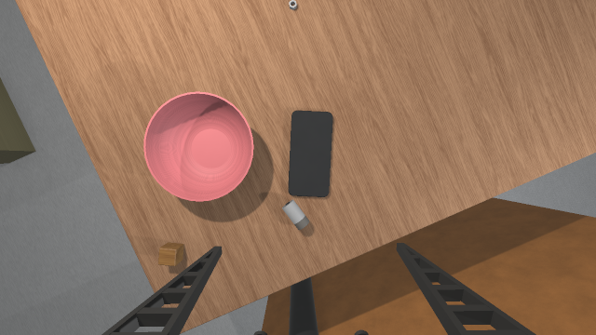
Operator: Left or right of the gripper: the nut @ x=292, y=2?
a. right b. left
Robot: b
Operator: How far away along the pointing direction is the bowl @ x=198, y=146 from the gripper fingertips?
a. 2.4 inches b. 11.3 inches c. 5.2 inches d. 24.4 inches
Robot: b
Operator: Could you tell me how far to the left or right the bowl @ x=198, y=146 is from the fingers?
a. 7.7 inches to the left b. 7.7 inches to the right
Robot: a
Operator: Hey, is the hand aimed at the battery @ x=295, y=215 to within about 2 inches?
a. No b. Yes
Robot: a
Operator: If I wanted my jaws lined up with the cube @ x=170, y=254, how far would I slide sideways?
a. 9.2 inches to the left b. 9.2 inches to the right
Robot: a
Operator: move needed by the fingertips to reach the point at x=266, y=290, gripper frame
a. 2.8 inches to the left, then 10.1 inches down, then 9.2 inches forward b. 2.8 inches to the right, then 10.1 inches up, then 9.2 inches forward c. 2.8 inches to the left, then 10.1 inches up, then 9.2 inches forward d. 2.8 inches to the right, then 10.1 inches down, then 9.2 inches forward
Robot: a
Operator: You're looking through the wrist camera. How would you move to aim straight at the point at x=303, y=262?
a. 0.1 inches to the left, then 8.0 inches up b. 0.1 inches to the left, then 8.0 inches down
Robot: b
